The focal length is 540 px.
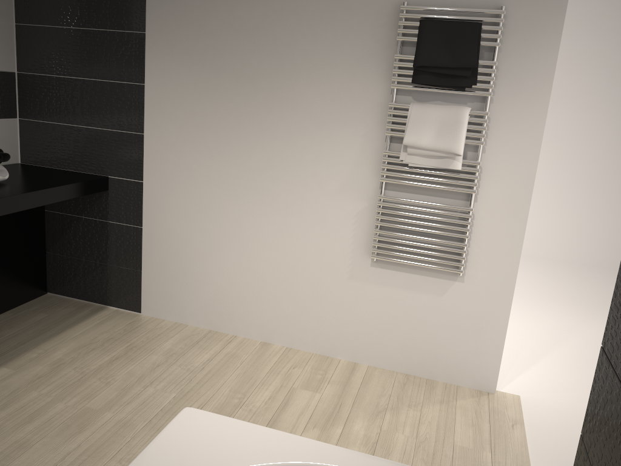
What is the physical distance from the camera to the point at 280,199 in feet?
9.67

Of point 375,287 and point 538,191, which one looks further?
point 538,191

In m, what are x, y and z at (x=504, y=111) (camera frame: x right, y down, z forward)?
(0.92, -0.49, 2.53)

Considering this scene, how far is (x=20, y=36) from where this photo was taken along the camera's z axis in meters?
3.22

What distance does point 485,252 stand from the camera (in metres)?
2.69

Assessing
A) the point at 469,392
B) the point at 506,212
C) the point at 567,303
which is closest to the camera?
the point at 506,212

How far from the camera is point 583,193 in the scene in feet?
17.2

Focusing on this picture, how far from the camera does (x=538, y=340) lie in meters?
3.52

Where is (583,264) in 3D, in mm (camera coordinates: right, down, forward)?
(2725, 494, 5362)

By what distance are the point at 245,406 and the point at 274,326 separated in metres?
0.66

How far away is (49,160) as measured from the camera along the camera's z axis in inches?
131

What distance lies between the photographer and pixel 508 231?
8.64ft

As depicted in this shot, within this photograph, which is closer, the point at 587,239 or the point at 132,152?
the point at 132,152

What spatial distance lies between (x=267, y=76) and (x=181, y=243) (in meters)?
1.10

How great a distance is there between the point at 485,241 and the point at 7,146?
2.85 meters

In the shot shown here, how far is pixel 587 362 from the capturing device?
10.7 ft

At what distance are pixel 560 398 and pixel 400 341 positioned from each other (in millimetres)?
884

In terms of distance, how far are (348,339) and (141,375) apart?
3.63ft

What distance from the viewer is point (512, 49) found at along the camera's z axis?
2.47m

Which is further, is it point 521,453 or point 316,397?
point 316,397

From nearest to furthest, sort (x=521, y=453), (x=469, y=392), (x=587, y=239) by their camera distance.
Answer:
(x=521, y=453), (x=469, y=392), (x=587, y=239)

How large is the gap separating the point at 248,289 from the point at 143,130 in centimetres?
110

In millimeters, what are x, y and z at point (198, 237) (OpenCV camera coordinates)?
(-654, 130, 3143)
